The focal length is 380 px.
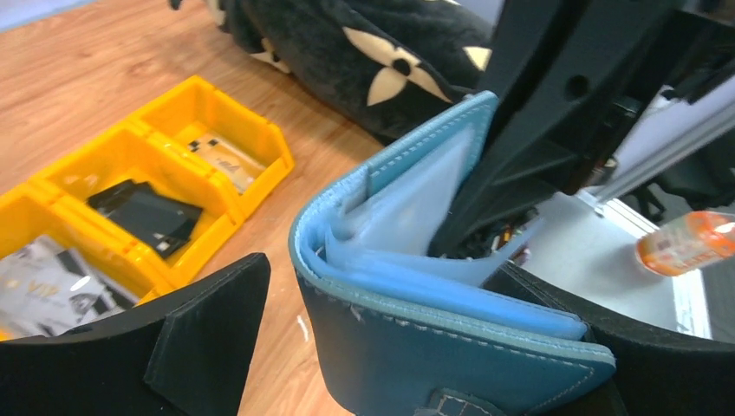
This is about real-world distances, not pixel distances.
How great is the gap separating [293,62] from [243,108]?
11.6 centimetres

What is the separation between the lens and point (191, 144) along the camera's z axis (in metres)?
0.538

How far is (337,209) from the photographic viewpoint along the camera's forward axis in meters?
0.090

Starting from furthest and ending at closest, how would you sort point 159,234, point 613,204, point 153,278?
point 613,204 → point 159,234 → point 153,278

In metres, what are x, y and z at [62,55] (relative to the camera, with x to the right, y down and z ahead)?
(-0.457, -0.229, 0.543)

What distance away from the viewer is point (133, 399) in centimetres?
6.8

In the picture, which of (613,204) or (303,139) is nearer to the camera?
(303,139)

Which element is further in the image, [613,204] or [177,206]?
[613,204]

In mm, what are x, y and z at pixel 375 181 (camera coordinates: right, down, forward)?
(0, -8, 98)

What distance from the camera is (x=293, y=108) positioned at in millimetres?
659

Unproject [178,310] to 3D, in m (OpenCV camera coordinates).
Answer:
(-0.046, 0.023, 0.087)

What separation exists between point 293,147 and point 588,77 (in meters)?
0.532

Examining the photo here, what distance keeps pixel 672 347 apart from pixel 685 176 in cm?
248.9

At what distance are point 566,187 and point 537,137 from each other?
0.178 feet

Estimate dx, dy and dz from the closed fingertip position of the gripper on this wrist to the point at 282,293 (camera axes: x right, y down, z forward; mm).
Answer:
(-117, 87, 336)

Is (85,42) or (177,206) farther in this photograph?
(85,42)

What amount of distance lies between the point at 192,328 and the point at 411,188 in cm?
6.6

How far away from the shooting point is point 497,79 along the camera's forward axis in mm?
143

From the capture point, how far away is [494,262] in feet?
0.435

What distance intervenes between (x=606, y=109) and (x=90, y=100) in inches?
24.90

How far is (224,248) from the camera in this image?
1.596 feet

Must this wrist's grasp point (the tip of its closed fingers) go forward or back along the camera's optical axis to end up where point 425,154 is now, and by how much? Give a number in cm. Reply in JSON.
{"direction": "back", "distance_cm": 3.9}

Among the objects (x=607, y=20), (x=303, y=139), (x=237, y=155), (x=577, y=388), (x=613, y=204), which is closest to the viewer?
(x=577, y=388)

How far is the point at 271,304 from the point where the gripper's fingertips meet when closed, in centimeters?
36.2

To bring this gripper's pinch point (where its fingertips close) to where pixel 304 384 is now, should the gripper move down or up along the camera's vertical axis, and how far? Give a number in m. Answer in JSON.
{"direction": "down", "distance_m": 0.185}

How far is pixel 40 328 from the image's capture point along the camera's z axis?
363 mm

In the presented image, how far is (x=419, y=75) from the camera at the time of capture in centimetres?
52.0
